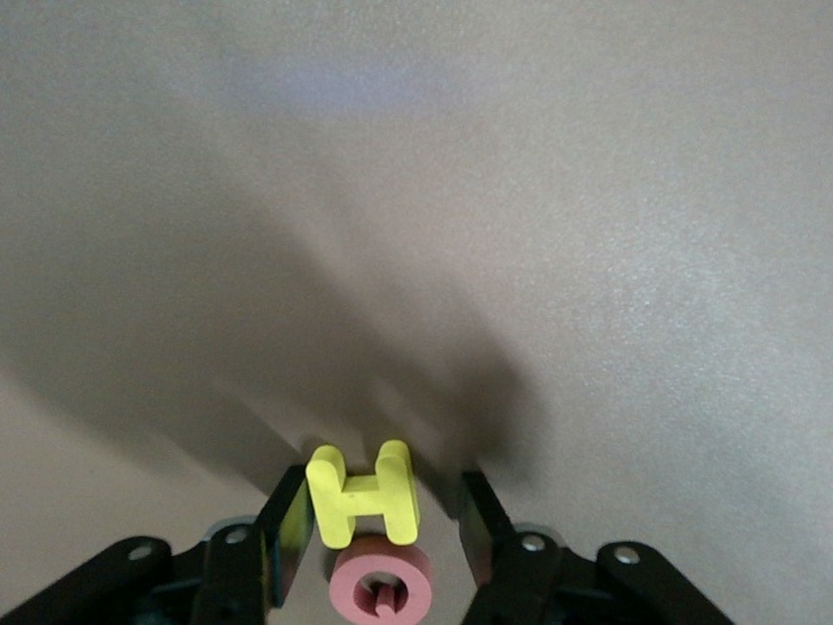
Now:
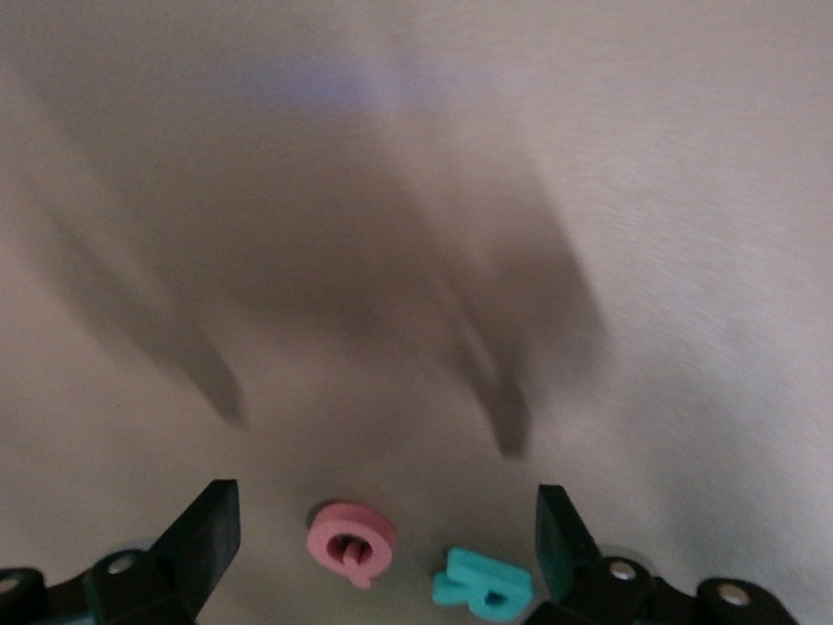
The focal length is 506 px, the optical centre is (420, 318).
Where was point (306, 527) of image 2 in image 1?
[326, 578]
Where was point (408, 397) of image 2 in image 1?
[411, 382]
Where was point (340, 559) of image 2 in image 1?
[373, 611]
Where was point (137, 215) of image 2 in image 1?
[85, 230]
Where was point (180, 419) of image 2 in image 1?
[163, 469]
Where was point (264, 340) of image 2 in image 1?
[242, 347]
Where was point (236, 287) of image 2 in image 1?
[201, 290]
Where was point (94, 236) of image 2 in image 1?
[42, 265]
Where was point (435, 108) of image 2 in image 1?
[374, 41]
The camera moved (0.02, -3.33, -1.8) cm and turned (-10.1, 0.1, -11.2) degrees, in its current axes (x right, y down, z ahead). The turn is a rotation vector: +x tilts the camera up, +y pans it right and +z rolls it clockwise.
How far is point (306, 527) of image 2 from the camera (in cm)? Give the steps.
Match in image 1: (326, 578)
Lens distortion: small
Without the rotation = (326, 578) rotated by (10.1, -0.1, 11.2) degrees = (294, 453)
Parallax in y = 453 - 527 = -74 px
Pixels from centre = 453 - 318 = 135 px
Depth = (focal length * move down - pixels from centre * move ahead) / parallax = (506 * (-3.33) - 135 * (-1.8)) / (-74) = (-1684.98 - (-243)) / (-74) = -1441.98 / (-74) = 19.5 cm
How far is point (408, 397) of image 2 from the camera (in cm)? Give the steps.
Match in image 1: (411, 382)
Lens distortion: small
Without the rotation = (411, 382) rotated by (10.1, -0.1, 11.2) degrees = (407, 290)
Parallax in y = 290 - 397 = -107 px
Pixels from centre = 290 - 318 = -28 px
Depth = (focal length * move down - pixels from centre * move ahead) / parallax = (506 * (-3.33) - (-28) * (-1.8)) / (-107) = (-1684.98 - 50.4) / (-107) = -1735.38 / (-107) = 16.2 cm
